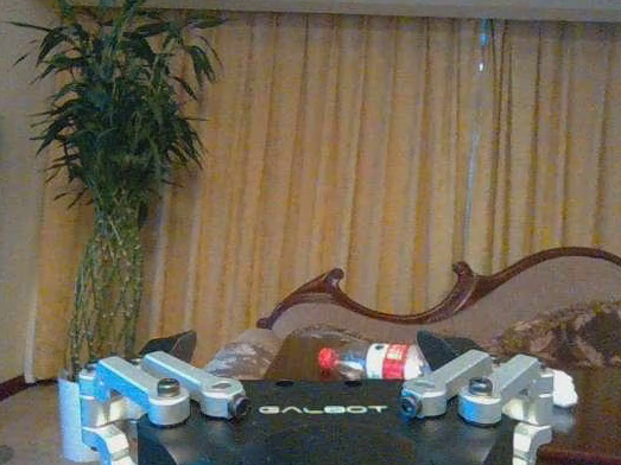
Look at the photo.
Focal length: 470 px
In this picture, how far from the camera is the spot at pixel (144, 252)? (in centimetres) 267.6
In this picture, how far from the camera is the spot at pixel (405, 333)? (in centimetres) 205.1
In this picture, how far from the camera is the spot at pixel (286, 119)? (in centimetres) 271.0
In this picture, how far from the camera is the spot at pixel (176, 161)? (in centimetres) 265.7
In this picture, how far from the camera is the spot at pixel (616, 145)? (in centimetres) 264.1
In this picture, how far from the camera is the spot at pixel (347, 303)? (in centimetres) 213.1
